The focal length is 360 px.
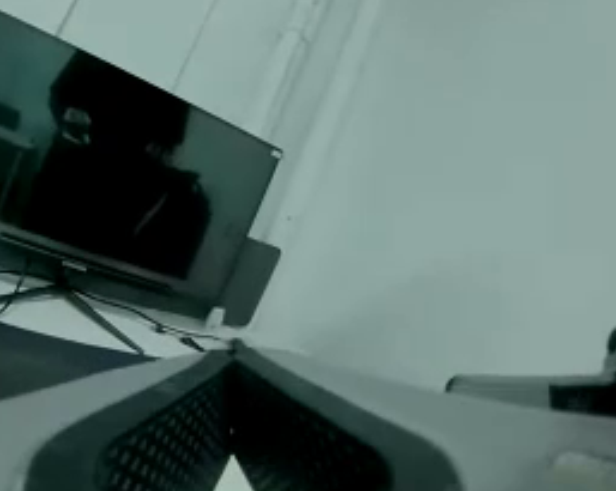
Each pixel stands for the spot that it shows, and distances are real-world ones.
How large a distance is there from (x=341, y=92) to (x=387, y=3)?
17.47 inches

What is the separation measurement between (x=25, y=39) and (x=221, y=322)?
781mm

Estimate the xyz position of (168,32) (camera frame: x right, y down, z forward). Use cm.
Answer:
(-32.8, -51.7, 73.5)

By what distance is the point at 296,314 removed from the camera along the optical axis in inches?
48.58

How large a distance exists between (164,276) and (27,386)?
0.334 m

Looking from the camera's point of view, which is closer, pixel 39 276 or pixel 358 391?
pixel 358 391

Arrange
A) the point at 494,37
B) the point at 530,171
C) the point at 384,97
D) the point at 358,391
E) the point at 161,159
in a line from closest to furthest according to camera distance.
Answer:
the point at 358,391
the point at 161,159
the point at 530,171
the point at 494,37
the point at 384,97

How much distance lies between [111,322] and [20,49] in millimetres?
552

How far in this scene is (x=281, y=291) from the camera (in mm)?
1138

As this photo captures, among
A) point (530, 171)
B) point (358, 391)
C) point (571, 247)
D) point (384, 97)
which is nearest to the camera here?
point (358, 391)

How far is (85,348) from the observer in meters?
0.545

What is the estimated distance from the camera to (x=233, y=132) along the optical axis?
677mm

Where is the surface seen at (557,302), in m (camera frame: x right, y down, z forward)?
(0.540, 0.139, 0.751)

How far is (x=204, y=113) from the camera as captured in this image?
62.9 centimetres

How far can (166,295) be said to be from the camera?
2.308ft

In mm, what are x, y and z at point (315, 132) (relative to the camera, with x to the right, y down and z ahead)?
(27, -323, 1016)

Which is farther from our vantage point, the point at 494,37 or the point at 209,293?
the point at 494,37

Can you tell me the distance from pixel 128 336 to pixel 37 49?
56.4 cm

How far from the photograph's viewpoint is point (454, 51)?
103.7 cm

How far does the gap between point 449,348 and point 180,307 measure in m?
0.660

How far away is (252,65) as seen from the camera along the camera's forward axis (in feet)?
2.943

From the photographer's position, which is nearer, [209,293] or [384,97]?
[209,293]

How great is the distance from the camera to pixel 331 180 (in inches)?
45.44
